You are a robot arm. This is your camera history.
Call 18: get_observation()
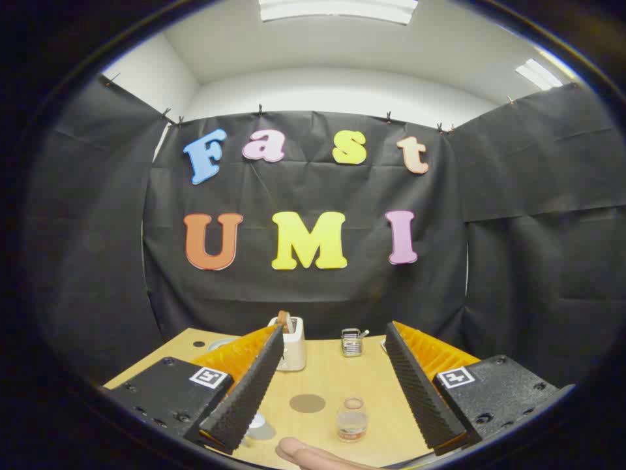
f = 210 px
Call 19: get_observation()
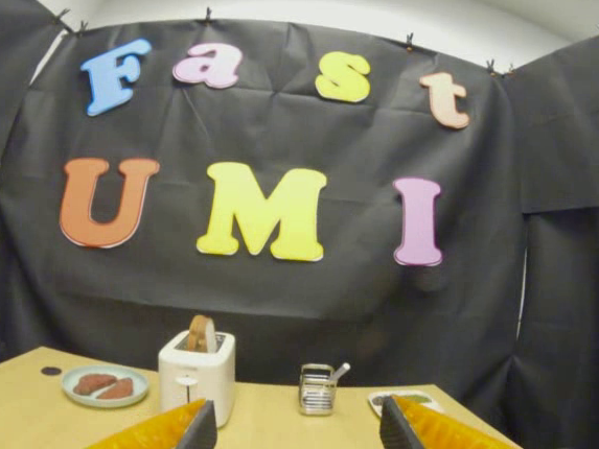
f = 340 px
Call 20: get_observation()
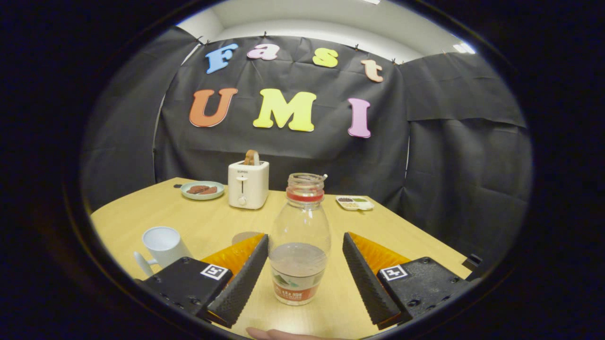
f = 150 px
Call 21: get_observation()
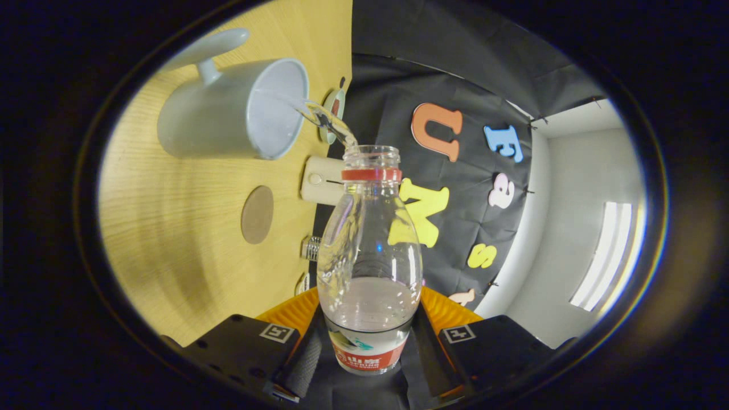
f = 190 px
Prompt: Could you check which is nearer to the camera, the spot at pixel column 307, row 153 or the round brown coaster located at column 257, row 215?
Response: the round brown coaster located at column 257, row 215

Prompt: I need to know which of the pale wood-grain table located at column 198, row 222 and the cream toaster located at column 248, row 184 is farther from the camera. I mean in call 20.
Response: the cream toaster

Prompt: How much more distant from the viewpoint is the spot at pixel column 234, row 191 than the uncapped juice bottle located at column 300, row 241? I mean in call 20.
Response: 37.3 centimeters

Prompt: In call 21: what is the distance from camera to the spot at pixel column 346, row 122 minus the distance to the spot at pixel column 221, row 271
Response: 57.9 centimeters

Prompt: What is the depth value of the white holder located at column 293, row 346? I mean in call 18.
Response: 58.5 centimeters

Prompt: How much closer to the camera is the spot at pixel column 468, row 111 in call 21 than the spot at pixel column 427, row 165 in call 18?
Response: 23.1 centimeters

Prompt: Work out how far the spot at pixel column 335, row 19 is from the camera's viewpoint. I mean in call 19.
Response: 123.5 centimeters

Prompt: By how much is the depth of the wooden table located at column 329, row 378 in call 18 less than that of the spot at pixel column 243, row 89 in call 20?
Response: 23.4 centimeters

